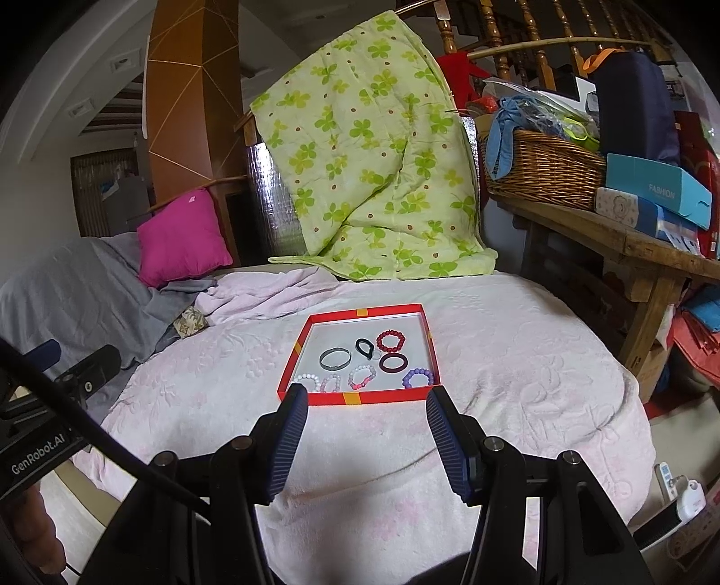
Where in the image can you see the woven wicker basket? x=545, y=173
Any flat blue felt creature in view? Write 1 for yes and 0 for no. 0
The red tray is how far from the camera in cm? roughly 41.9 centimetres
Can you estimate how far point x=573, y=398 is from point x=386, y=102 in cm? roughly 113.4 centimetres
